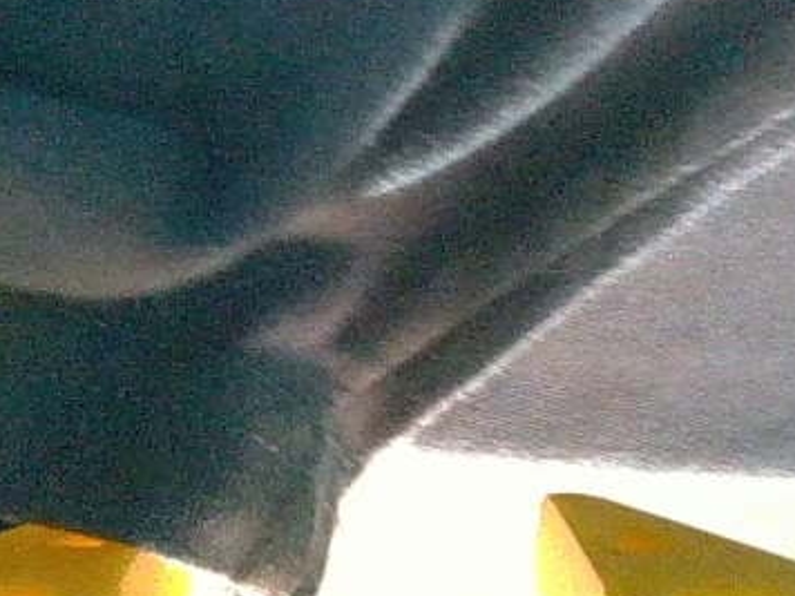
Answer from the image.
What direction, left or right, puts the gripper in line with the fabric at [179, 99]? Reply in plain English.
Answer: The answer is left.
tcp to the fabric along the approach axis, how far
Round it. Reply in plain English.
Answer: Estimated 1 centimetre.
